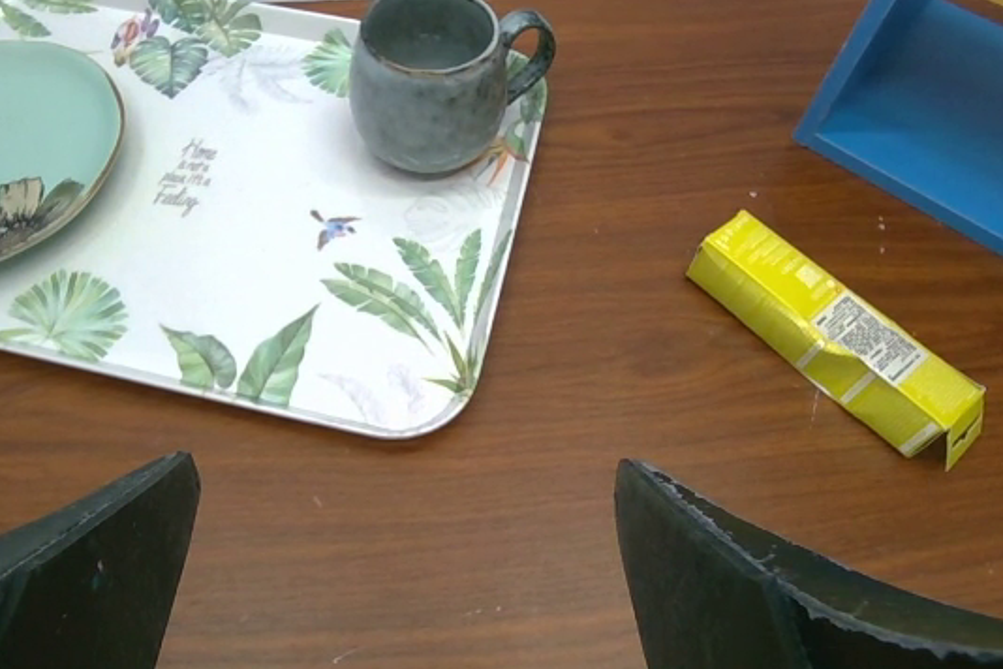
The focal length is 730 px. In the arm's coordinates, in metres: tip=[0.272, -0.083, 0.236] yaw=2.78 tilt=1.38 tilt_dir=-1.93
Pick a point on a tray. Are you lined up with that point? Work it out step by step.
Tray: at (254, 265)
Where the gripper would land if lowered straight down: (423, 653)
Gap right in the image ~ -0.103 m
Gap up in the image ~ 0.214 m
Image right, in the arm's axes = (cos(yaw), sin(yaw)) = (cos(2.78), sin(2.78)) = (-0.935, 0.354)
Image up, in the arm's axes = (-sin(yaw), cos(yaw)) = (-0.354, -0.935)
Move = gap right * image right + gap up * image up = -0.103 * (-0.935, 0.354) + 0.214 * (-0.354, -0.935) = (0.021, -0.237) m
Goal = tip + move = (0.272, -0.083) + (0.021, -0.237) = (0.293, -0.320) m
Length of the move = sqrt(0.021**2 + (-0.237)**2) = 0.238 m
Lined up (within 0.02 m)? 0.238 >= 0.02, so no
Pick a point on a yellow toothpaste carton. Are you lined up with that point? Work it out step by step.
Yellow toothpaste carton: at (848, 348)
Where the gripper would land if lowered straight down: (423, 653)
Gap right in the image ~ 0.223 m
Gap up in the image ~ 0.144 m
Image right, in the arm's axes = (cos(yaw), sin(yaw)) = (cos(2.78), sin(2.78)) = (-0.935, 0.354)
Image up, in the arm's axes = (-sin(yaw), cos(yaw)) = (-0.354, -0.935)
Move = gap right * image right + gap up * image up = 0.223 * (-0.935, 0.354) + 0.144 * (-0.354, -0.935) = (-0.259, -0.056) m
Goal = tip + move = (0.272, -0.083) + (-0.259, -0.056) = (0.013, -0.139) m
Length of the move = sqrt((-0.259)**2 + (-0.056)**2) = 0.265 m
Lined up (within 0.02 m)? 0.265 >= 0.02, so no
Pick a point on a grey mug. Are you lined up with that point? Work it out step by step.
Grey mug: at (434, 91)
Where the gripper would land if lowered straight down: (423, 653)
Gap right in the image ~ 0.004 m
Gap up in the image ~ 0.274 m
Image right, in the arm's axes = (cos(yaw), sin(yaw)) = (cos(2.78), sin(2.78)) = (-0.935, 0.354)
Image up, in the arm's axes = (-sin(yaw), cos(yaw)) = (-0.354, -0.935)
Move = gap right * image right + gap up * image up = 0.004 * (-0.935, 0.354) + 0.274 * (-0.354, -0.935) = (-0.101, -0.255) m
Goal = tip + move = (0.272, -0.083) + (-0.101, -0.255) = (0.171, -0.338) m
Length of the move = sqrt((-0.101)**2 + (-0.255)**2) = 0.274 m
Lined up (within 0.02 m)? 0.274 >= 0.02, so no
